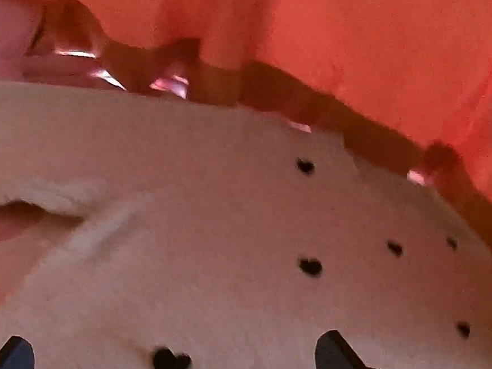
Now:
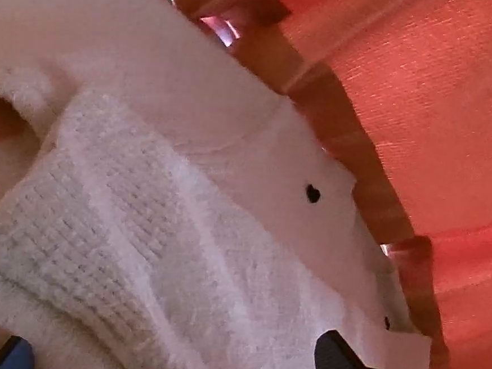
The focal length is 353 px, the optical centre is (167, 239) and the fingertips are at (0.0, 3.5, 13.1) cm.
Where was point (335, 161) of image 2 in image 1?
[317, 130]
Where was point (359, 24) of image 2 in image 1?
[246, 16]
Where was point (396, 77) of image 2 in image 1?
[305, 33]
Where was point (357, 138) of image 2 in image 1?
[318, 101]
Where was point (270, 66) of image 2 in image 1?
[216, 90]
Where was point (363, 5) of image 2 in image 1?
[237, 1]
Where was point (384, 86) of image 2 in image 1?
[304, 46]
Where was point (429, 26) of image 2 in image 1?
out of view
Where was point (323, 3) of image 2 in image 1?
[215, 19]
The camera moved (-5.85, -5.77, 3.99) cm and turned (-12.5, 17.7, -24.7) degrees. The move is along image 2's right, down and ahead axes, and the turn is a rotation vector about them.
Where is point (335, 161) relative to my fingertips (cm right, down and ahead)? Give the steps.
Match in image 1: (317, 130)
Lens distortion: noticeable, but triangulation still works here
With the camera's turn undone = (317, 130) rotated by (12.5, -17.7, 24.7) degrees = (255, 107)
Shift in x = 255 − 335 = -80 px
Pixels from centre = 255 − 167 = 88 px
Depth = (focal length × move right − pixels from centre × move ahead) / shift = (353 × (-5.85) − 88 × 3.99) / (-80) = (-2065.05 − 351.12) / (-80) = -2416.17 / (-80) = 30.2 cm
Right of the camera ≈ 16.0 cm
Down from the camera ≈ -7.5 cm
Offset = (right, down, depth) − fingertips = (16.0, -7.5, 30.2) − (0.0, 3.5, 13.1) = (16.0, -11.0, 17.1) cm
Between the fingers? no
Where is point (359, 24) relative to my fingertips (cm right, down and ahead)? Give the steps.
Match in image 1: (246, 16)
Lens distortion: too large to triangulate
Depth by eye ≈ 19.4 cm
Right of the camera ≈ 14.1 cm
Down from the camera ≈ -15.8 cm
Offset = (right, down, depth) − fingertips = (14.1, -15.8, 19.4) − (0.0, 3.5, 13.1) = (14.1, -19.3, 6.3) cm
Between the fingers? no
